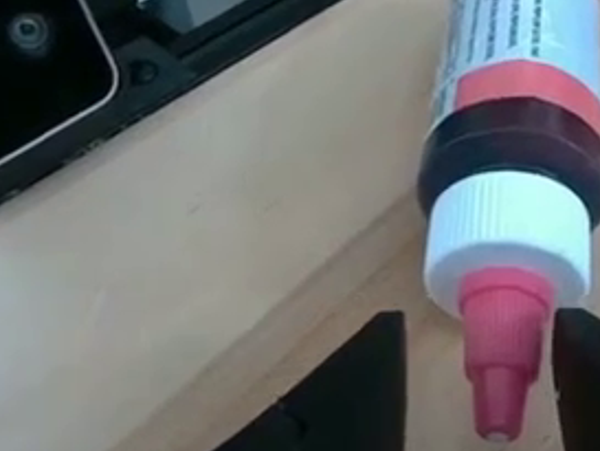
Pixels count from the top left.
<question>From the camera's point of view, is the spot at pixel <209, 293> more than 8.6 centimetres away?</question>
<answer>Yes.</answer>
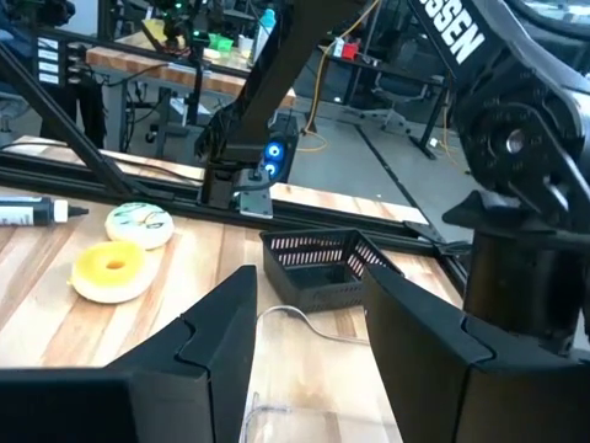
<question>From the camera's point of view, is the spot at pixel <236, 320> more than 3 centimetres away?</question>
<answer>Yes.</answer>
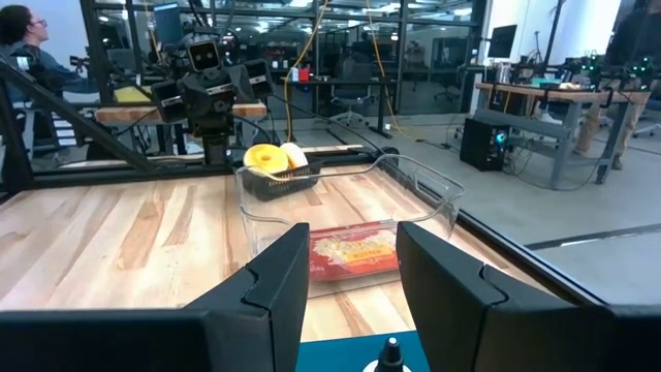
<question>From the camera's point of view, is the spot at pixel <559, 184> more than 200 centimetres away?</question>
<answer>Yes.</answer>
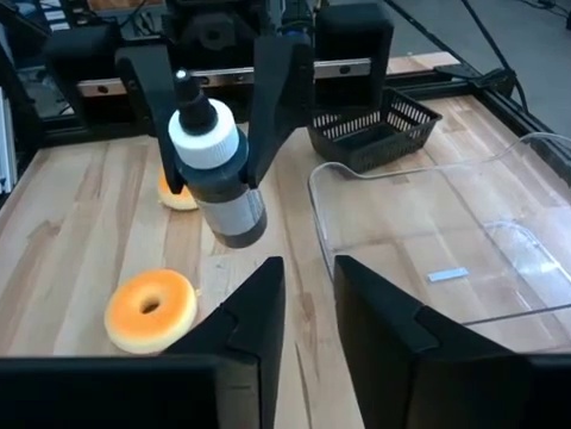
<question>From the camera's point of view, is the spot at pixel <470, 327> more than 20 centimetres away?</question>
<answer>Yes.</answer>
